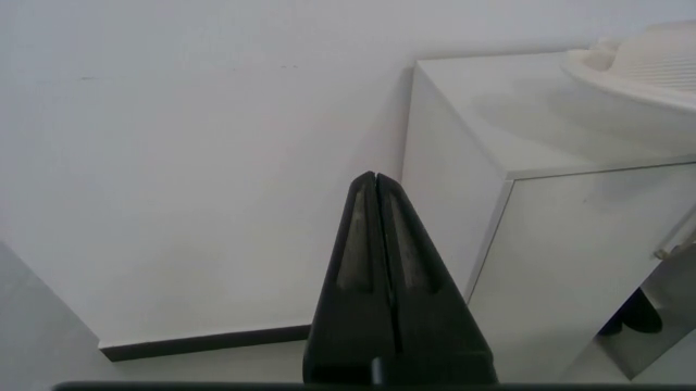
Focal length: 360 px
From where the camera stands, is the cabinet door at (566, 270) or the spot at pixel (235, 216) closer?
=> The cabinet door at (566, 270).
How much further from the lens than the spot at pixel (464, 147) is the spot at pixel (359, 39)? Give it in cm.
=> 8.6 cm.
Need depth of the spot at pixel (426, 115) from the camera. Give it in cm.
=> 47.0 cm.
